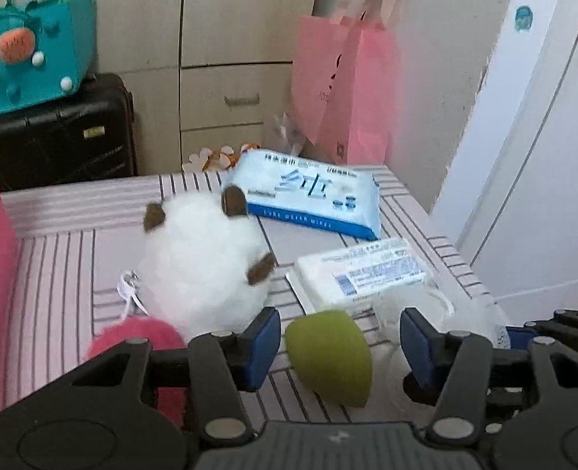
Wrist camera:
More than 40 centimeters between the camera and point (397, 127)?
yes
What is the depth value of the white tissue pack near (362, 270)? Round it. Use a full sentence.
The scene depth at the white tissue pack near (362, 270) is 24 centimeters.
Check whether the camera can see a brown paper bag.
no
Locate a white plush toy and estimate the distance from the camera (centimetres).
(205, 262), 18 centimeters
What depth does the camera see the pink tote near (346, 91) at? Round it. Use a full sentence.
The range from the camera to the pink tote near (346, 91) is 63 centimeters.
is there a black suitcase here
yes
